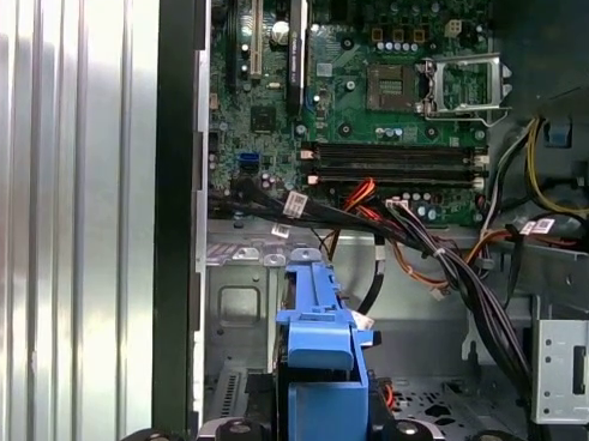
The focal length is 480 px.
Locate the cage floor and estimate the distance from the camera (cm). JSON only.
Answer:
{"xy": [244, 312], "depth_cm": 42.0}

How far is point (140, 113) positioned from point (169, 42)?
0.603 ft

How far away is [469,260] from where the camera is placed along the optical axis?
398 millimetres

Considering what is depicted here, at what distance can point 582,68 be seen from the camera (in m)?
0.30

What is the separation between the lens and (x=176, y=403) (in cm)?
25.2

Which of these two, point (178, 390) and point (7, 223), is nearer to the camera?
point (178, 390)

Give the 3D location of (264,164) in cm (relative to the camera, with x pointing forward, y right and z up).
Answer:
(40.5, -2.6, 4.8)

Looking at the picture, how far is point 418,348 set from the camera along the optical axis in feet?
1.43

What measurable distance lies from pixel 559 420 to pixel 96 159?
393 millimetres

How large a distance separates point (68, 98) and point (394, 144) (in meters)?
0.29

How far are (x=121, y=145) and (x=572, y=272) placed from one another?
0.36 m

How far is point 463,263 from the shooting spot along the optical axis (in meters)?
0.35

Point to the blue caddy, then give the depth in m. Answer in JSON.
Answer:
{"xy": [323, 379], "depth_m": 0.133}

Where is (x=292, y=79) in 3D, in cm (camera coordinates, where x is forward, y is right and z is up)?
(33.4, -0.2, 10.0)

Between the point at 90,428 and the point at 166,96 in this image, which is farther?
the point at 90,428

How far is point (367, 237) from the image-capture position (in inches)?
16.80

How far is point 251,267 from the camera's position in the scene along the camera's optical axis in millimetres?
419

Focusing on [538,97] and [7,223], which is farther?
[7,223]

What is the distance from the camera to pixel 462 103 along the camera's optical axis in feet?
1.32
